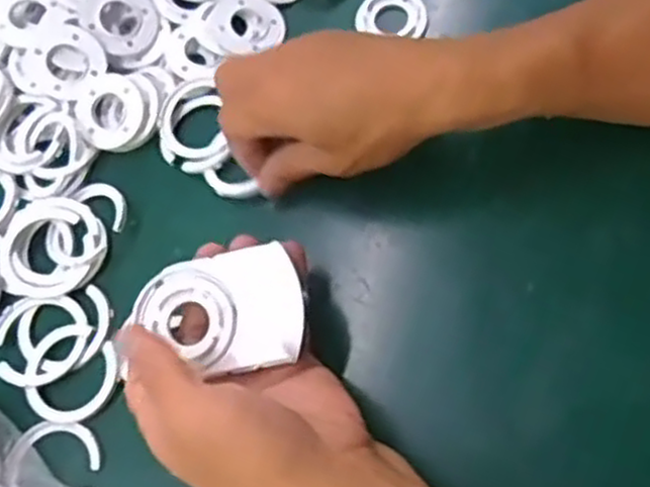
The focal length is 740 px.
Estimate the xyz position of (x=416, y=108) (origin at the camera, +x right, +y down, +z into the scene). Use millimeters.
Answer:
(44, -65, 349)

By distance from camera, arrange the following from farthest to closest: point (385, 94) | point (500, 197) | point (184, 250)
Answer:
point (184, 250) → point (500, 197) → point (385, 94)

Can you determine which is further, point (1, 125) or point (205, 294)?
point (1, 125)

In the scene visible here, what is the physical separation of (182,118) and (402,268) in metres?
0.168

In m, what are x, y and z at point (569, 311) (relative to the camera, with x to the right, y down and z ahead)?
(0.130, 0.037, 0.381)

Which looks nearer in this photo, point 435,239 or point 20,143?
point 435,239

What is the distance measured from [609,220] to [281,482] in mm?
215

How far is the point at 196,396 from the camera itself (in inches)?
12.72

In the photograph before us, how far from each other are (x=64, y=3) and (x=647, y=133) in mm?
356

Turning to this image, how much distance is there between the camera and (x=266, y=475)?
1.028 feet

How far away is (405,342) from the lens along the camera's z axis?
1.302 feet

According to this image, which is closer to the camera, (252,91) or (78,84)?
(252,91)

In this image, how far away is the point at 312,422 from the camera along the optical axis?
341 millimetres

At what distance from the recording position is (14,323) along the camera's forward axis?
448 millimetres

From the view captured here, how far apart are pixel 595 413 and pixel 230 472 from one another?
0.594 feet

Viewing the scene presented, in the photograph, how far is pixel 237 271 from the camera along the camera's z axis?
0.378 meters

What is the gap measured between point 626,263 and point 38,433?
0.325 m

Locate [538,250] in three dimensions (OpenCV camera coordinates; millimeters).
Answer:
(117, 4, 393)

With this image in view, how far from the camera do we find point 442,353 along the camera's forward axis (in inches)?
15.36

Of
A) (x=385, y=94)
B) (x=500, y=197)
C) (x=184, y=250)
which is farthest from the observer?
(x=184, y=250)

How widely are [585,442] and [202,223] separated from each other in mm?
244

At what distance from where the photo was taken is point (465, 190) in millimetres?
409

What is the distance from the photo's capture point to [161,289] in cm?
38.6
